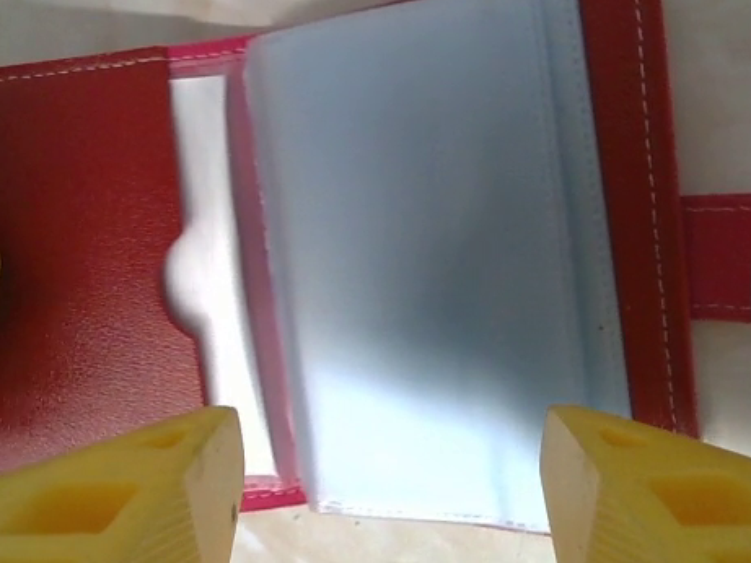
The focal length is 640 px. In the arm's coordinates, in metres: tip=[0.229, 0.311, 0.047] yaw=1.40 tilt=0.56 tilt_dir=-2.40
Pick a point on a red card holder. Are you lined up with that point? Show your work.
Red card holder: at (62, 238)
Going straight down, the gripper lands at: (451, 377)
Offset right in the image ≈ -0.086 m
Offset up in the image ≈ 0.020 m
Image right, in the arm's axes = (cos(yaw), sin(yaw)) = (cos(1.40), sin(1.40)) = (0.170, 0.985)
Image up, in the arm's axes = (-sin(yaw), cos(yaw)) = (-0.985, 0.170)
Move = offset right × image right + offset up × image up = -0.086 × (0.170, 0.985) + 0.020 × (-0.985, 0.170) = (-0.034, -0.081) m
New position = tip + move = (0.229, 0.311) + (-0.034, -0.081) = (0.195, 0.230) m
Length of the move = √((-0.034)² + (-0.081)²) = 0.088 m
Lined up (within 0.02 m)? 0.088 ≥ 0.02, so no
